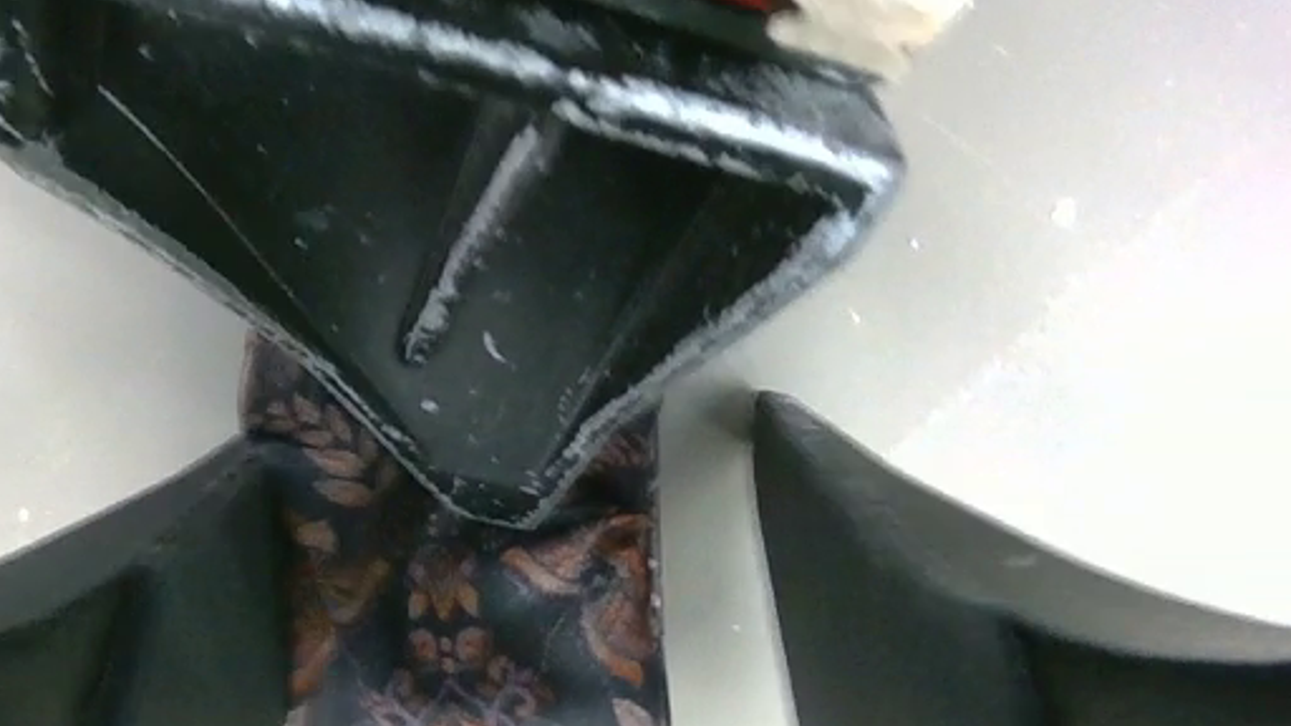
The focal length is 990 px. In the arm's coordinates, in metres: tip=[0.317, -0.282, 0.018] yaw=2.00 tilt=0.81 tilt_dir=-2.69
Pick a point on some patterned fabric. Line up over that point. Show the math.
Patterned fabric: at (455, 644)
Going straight down, the gripper lands at: (538, 420)
Gap right in the image ≈ -0.009 m
Gap up in the image ≈ -0.025 m
Image right, in the arm's axes = (cos(yaw), sin(yaw)) = (cos(2.00), sin(2.00)) = (-0.416, 0.909)
Image up, in the arm's axes = (-sin(yaw), cos(yaw)) = (-0.909, -0.416)
Move = gap right * image right + gap up * image up = -0.009 * (-0.416, 0.909) + (-0.025) * (-0.909, -0.416) = (0.026, 0.002) m
New position = tip + move = (0.317, -0.282) + (0.026, 0.002) = (0.343, -0.280) m
Length of the move = sqrt(0.026^2 + 0.002^2) = 0.026 m
Lined up before moving (within 0.02 m)? 0.026 >= 0.02, so no
